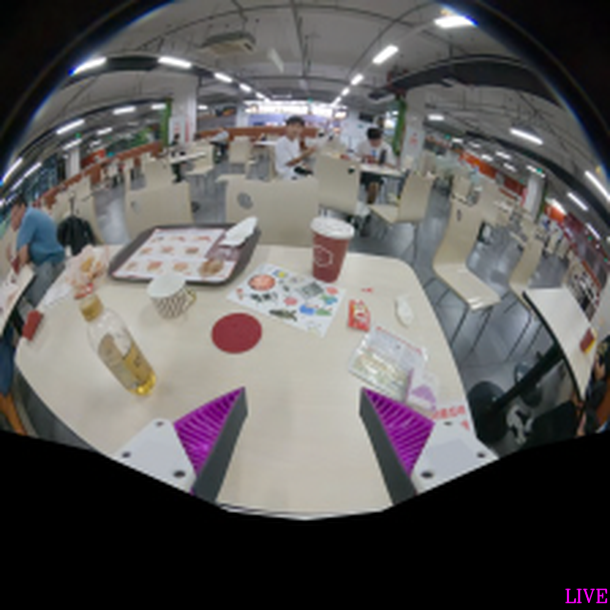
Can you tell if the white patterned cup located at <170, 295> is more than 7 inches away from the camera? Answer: yes
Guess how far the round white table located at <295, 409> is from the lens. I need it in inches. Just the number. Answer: 12.2
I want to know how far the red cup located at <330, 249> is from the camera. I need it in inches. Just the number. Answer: 18.4
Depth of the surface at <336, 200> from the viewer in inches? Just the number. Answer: 65.6
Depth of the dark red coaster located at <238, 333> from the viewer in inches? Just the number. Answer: 15.7
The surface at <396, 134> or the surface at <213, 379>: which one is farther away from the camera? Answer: surface at <396, 134>
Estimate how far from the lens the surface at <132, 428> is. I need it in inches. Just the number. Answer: 9.3
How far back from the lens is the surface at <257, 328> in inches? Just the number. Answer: 16.2
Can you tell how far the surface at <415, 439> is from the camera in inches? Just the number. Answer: 3.3
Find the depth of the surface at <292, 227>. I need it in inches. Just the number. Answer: 34.1
